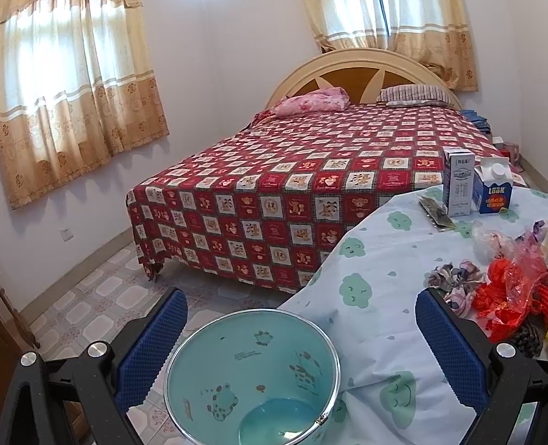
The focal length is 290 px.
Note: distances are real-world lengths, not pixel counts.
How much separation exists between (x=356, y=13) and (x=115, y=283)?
2981 millimetres

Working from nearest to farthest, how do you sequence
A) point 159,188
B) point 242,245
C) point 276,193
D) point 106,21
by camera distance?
point 276,193, point 242,245, point 159,188, point 106,21

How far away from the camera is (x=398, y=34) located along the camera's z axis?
2.000 meters

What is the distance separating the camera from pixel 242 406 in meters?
0.441

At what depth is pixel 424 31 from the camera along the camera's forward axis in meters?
1.857

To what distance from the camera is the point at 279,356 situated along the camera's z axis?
42.8 cm

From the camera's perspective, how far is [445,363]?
0.078 m

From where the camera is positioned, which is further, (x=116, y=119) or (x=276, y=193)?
(x=116, y=119)

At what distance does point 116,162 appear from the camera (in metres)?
2.027

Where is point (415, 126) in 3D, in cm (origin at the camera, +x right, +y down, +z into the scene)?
(71.2, -48.4, 126.3)

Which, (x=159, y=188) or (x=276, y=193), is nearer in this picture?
(x=276, y=193)

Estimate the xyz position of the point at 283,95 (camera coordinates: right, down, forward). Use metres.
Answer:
(0.074, -1.300, 2.723)

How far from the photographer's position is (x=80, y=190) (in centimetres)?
175.7

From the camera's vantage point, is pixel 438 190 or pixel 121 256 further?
pixel 121 256

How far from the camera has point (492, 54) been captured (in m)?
1.645

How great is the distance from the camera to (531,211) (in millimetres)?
412

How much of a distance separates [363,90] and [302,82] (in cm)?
61.8

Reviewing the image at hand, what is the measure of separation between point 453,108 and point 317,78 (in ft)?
4.333

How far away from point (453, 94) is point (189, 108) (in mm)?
2538

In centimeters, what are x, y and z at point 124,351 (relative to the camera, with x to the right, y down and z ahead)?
(-4.8, 4.1, 7.5)

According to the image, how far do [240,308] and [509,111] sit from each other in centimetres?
275.0

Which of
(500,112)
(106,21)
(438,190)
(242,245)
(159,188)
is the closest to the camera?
(438,190)

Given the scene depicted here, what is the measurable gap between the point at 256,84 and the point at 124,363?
10.387 ft
